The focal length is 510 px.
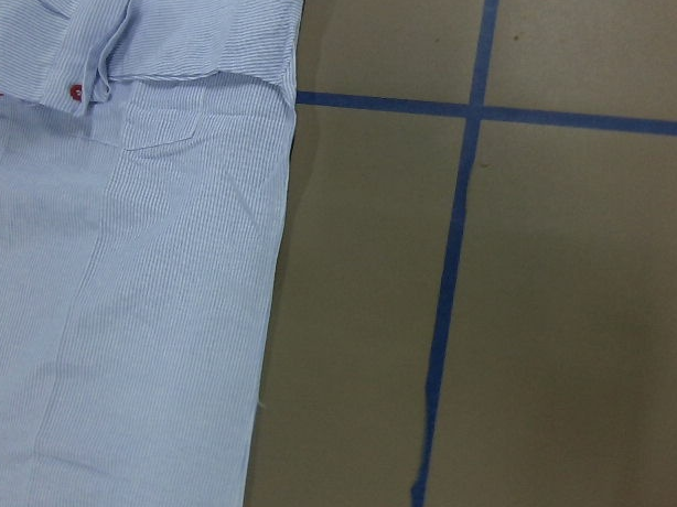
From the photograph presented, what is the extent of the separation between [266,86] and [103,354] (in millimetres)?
230

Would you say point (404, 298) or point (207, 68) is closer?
point (404, 298)

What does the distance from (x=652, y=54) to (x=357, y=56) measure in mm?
198

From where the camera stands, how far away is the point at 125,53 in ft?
1.345

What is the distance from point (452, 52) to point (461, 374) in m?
0.223

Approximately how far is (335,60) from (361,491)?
0.985 ft

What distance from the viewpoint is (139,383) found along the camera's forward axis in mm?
367

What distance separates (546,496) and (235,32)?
0.382 m

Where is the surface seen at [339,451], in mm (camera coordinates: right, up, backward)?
(0, -129, -333)

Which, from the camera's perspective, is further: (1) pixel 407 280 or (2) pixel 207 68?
(2) pixel 207 68

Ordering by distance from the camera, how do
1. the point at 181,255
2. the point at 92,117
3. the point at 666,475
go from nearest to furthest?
the point at 666,475 → the point at 181,255 → the point at 92,117

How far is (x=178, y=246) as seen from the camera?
14.69 inches

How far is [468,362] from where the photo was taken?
12.83 inches

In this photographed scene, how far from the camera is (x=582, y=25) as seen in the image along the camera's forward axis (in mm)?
344

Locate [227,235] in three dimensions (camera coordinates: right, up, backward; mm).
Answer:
(-80, 13, -371)

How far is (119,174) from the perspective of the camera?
1.292 feet

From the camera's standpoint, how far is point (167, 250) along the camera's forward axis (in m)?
0.374

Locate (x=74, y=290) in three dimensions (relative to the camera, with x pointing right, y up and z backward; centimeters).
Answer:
(-19.9, -2.8, -38.7)

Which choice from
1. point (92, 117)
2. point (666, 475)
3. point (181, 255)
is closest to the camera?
point (666, 475)

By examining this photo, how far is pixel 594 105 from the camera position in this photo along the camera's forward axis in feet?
1.097

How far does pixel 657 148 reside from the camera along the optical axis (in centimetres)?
32.3

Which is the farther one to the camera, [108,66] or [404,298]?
[108,66]

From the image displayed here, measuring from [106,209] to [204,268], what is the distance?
9.3 cm
